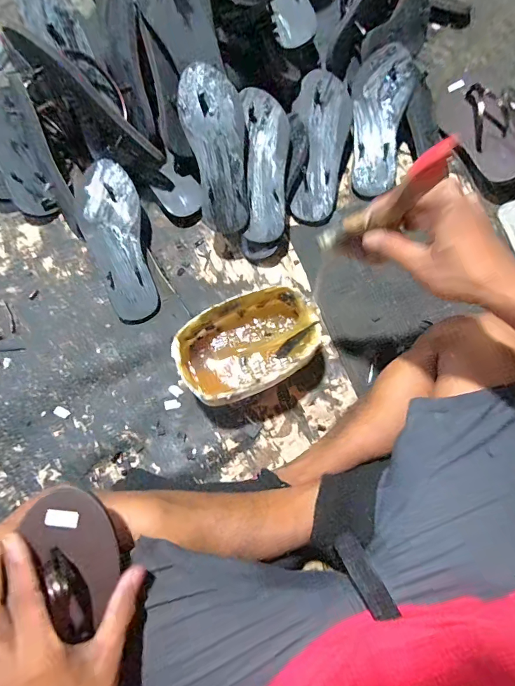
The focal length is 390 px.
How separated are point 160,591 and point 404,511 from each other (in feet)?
0.896

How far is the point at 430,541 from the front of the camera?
0.423 meters

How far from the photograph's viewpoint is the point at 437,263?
33.7 cm

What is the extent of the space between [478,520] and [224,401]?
0.312 meters

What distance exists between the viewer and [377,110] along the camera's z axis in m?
0.629

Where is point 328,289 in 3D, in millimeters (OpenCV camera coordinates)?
(113, -86, 614)

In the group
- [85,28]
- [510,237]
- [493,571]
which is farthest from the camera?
[510,237]

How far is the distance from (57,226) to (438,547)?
2.394 ft

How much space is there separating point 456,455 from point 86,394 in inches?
20.04

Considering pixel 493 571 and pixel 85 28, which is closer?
pixel 493 571

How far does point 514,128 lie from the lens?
2.014 ft

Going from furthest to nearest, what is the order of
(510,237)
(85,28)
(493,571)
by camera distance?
(510,237)
(85,28)
(493,571)

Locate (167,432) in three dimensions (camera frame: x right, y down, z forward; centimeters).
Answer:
(-13.4, 13.4, 57.4)

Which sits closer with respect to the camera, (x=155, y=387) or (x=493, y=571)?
(x=493, y=571)

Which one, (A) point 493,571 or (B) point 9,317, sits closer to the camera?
(A) point 493,571

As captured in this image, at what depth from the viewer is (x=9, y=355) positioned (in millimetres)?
604

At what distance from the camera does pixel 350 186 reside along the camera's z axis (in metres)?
0.660

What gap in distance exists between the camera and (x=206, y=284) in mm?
637

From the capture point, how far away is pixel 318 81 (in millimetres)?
634

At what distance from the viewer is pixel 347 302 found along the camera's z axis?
2.014ft

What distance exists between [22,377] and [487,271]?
62.4 cm

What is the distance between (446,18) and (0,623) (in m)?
1.096

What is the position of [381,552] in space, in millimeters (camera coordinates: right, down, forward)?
(139, 237, 434)
